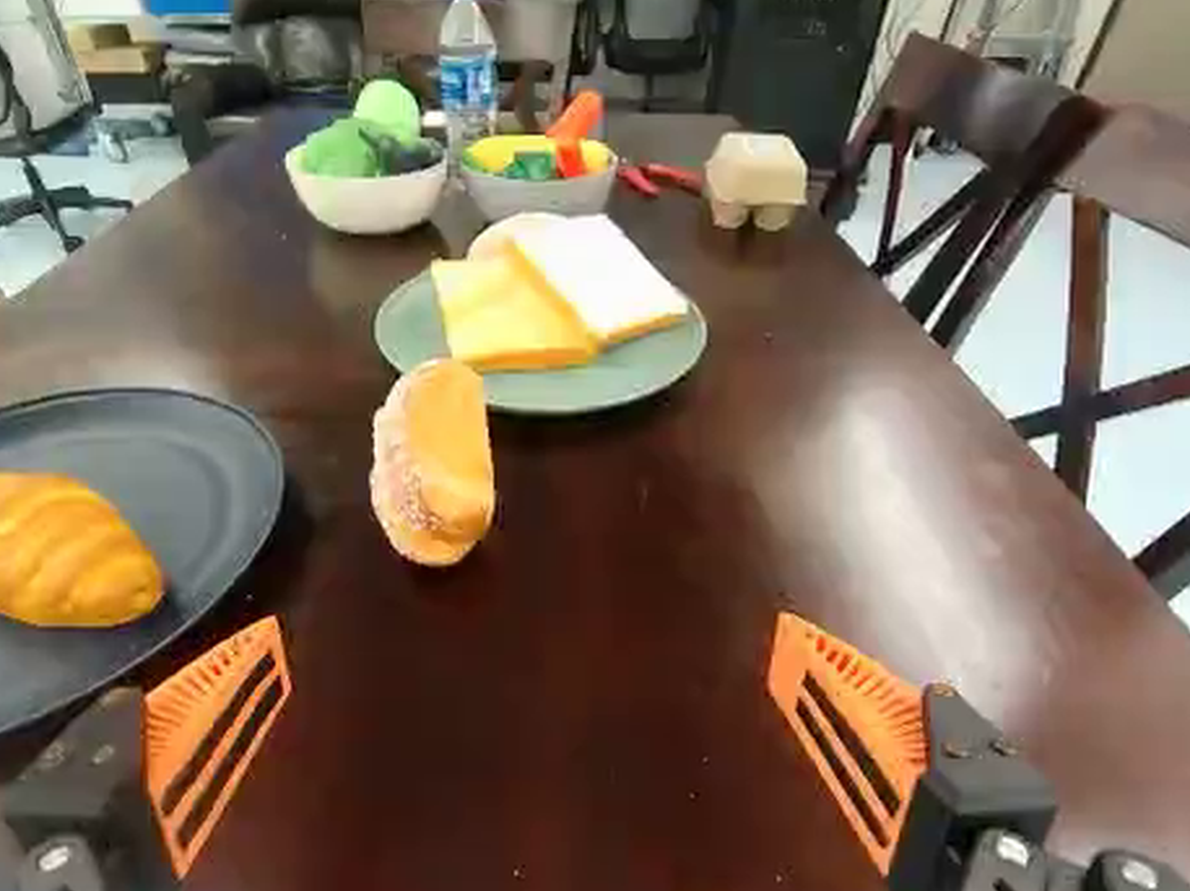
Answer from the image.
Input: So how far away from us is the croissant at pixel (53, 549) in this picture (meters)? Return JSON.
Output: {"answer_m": 0.251}
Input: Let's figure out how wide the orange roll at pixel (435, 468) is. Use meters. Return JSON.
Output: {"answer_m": 0.059}
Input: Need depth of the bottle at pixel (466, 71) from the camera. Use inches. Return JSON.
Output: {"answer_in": 24.2}
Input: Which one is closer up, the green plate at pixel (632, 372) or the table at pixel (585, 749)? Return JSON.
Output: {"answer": "table"}
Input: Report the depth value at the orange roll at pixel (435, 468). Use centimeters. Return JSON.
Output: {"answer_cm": 29.5}
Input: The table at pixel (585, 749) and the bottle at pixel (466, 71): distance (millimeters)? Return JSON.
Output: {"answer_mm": 655}
